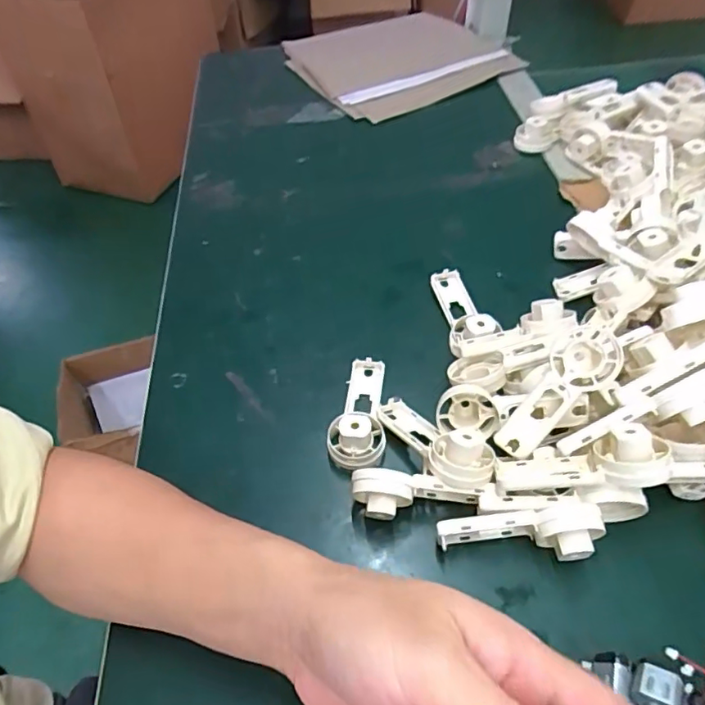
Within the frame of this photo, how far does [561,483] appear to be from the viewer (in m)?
0.324

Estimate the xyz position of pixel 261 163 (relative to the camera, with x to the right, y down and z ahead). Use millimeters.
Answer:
(-114, -227, 683)

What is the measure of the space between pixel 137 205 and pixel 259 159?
151.1 centimetres

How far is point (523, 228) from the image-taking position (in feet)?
1.812

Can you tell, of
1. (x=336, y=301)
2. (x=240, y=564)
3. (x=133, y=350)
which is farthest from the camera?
(x=133, y=350)

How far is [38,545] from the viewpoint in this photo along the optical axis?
0.947 feet

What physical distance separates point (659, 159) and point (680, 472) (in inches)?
12.86

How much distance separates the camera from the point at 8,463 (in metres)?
0.290

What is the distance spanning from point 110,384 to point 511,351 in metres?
0.940

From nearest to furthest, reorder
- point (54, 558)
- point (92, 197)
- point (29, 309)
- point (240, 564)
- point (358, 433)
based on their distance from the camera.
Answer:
point (240, 564)
point (54, 558)
point (358, 433)
point (29, 309)
point (92, 197)

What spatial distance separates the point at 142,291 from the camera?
1.792 metres

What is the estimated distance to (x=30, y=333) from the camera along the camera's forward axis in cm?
174.8

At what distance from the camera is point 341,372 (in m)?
0.436

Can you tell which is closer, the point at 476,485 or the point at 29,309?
the point at 476,485

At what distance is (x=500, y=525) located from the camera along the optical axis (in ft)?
1.066

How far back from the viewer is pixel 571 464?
341 millimetres

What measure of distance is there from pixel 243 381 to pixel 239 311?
0.268 ft

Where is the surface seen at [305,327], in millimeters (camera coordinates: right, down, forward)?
(-42, -19, 470)

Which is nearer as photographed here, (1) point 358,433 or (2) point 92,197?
(1) point 358,433

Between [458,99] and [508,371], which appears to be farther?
[458,99]

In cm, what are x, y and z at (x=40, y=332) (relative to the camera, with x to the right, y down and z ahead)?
(-103.0, -6.1, 175.1)

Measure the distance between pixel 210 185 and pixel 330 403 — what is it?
0.357 m

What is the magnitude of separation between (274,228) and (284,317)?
0.442 feet
